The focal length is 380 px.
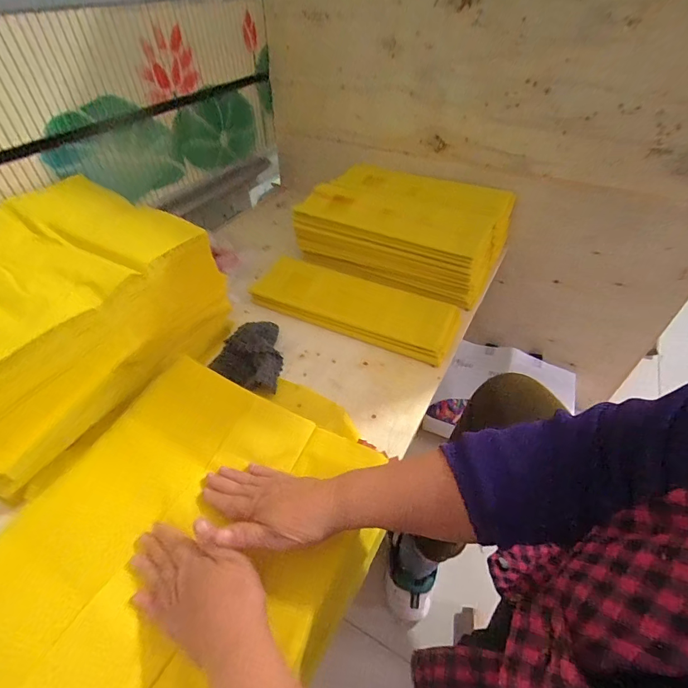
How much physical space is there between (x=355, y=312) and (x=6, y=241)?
0.497 m

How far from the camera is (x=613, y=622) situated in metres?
0.196

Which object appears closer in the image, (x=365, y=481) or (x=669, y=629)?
(x=669, y=629)

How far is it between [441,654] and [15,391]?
47.6 centimetres

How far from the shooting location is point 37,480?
474mm

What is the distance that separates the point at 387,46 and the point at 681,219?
69.2cm

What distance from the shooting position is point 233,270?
0.767 m

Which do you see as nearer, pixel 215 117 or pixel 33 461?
pixel 33 461

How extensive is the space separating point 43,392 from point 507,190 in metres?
0.915

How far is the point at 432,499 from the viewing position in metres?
0.324

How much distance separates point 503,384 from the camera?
64.5 centimetres

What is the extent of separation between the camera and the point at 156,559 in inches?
14.38

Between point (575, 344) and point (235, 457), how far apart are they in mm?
910

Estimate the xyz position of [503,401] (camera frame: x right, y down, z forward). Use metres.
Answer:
(0.267, 0.096, 0.644)

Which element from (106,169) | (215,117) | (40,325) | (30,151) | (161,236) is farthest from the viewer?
(215,117)

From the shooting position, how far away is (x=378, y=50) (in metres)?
0.855

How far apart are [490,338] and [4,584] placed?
104.0cm

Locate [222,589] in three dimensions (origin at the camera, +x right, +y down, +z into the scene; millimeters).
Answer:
(-95, 193, 301)

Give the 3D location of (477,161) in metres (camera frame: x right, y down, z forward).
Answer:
(0.303, -0.413, 0.871)

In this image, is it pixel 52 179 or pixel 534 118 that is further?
pixel 534 118

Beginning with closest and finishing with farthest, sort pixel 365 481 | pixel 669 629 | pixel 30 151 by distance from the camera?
1. pixel 669 629
2. pixel 365 481
3. pixel 30 151

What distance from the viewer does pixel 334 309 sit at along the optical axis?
68.2 centimetres

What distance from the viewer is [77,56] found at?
591 mm
